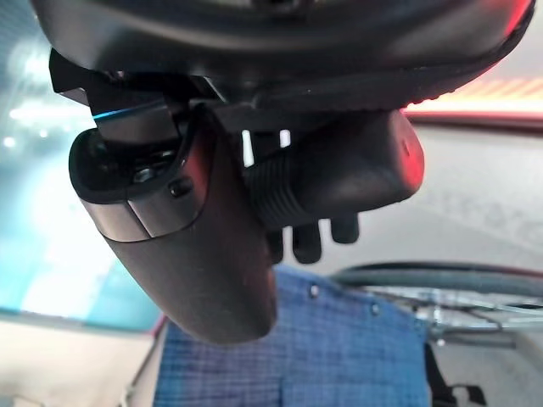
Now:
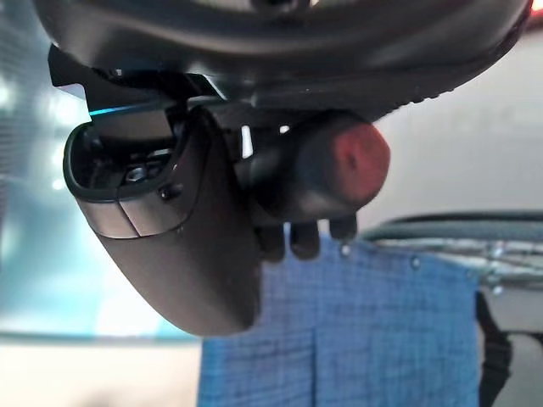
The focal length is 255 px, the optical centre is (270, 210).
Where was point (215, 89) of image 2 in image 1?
on the gripper
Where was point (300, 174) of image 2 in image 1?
moved
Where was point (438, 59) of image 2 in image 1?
on the gripper
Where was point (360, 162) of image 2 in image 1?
moved
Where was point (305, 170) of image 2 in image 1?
moved
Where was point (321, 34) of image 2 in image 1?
on the gripper
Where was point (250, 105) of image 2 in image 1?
on the gripper
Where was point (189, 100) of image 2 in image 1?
on the gripper
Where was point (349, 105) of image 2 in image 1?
on the gripper
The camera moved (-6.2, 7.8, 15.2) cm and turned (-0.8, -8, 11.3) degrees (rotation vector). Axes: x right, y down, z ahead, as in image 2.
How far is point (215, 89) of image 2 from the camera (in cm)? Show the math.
In image 1: it moves with the camera, so can't triangulate
Depth ≈ 6.0 cm
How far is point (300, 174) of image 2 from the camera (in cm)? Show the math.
In image 1: it moved, so can't triangulate
Depth ≈ 7.5 cm
